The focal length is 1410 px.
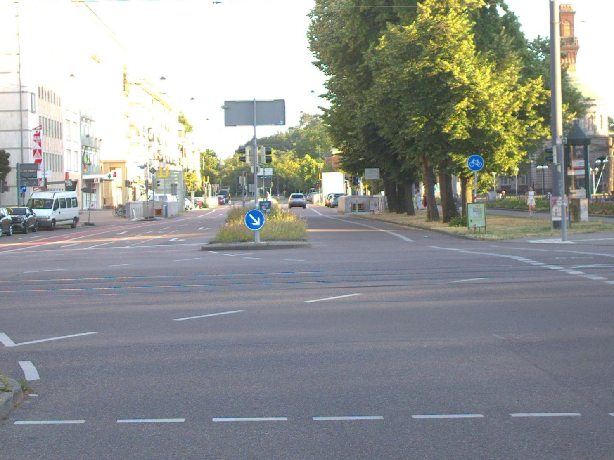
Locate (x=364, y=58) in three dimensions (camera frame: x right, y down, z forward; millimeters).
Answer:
(3008, -8959, 74277)

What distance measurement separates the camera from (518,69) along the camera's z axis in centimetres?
5915

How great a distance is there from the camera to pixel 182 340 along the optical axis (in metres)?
15.3

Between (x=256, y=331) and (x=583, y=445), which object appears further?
(x=256, y=331)

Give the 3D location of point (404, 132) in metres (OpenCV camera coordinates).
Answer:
(5.10, -5.06, 73.89)

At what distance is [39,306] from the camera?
19.6 m

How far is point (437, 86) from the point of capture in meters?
59.5

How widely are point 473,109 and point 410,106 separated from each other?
25.3 ft

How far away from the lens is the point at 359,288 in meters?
22.5

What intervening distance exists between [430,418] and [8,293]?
14280mm

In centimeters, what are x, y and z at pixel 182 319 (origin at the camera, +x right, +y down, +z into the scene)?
(-156, 112, 1769)

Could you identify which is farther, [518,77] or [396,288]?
[518,77]

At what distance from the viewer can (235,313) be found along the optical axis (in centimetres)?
1831

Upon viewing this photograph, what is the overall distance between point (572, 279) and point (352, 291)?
12.6 feet

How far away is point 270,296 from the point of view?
21092 mm

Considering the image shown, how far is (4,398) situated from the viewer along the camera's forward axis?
10433 millimetres

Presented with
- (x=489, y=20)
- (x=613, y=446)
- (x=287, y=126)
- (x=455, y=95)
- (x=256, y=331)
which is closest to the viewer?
(x=613, y=446)

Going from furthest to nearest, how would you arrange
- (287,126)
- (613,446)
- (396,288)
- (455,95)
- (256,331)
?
(455,95) → (287,126) → (396,288) → (256,331) → (613,446)

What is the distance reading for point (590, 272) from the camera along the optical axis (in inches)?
977

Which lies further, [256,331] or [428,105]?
[428,105]

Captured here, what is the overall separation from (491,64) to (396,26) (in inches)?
396

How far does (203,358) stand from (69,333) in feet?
9.96

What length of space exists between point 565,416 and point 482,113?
168ft
